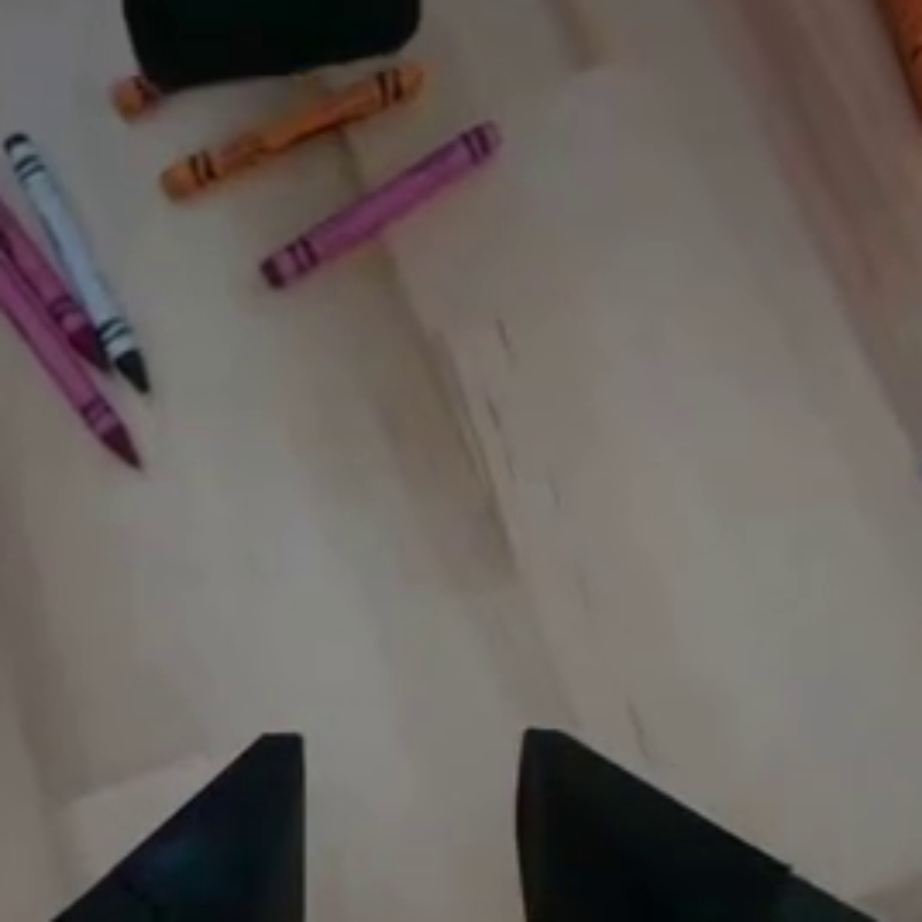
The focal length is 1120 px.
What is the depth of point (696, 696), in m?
0.288
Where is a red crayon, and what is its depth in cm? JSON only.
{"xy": [32, 270], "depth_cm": 32.6}
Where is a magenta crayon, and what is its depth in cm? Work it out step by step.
Location: (362, 221)
Opposite edges: (270, 279), (497, 135)
Apparent size = √((497 − 270)² + (279 − 135)²) = 269 px
Real size ≈ 7.9 cm
Depth = focal length × real size ÷ apparent size = 1120 × 7.9 ÷ 269 = 32.9 cm
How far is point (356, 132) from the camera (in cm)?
33.3
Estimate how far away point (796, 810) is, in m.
0.280
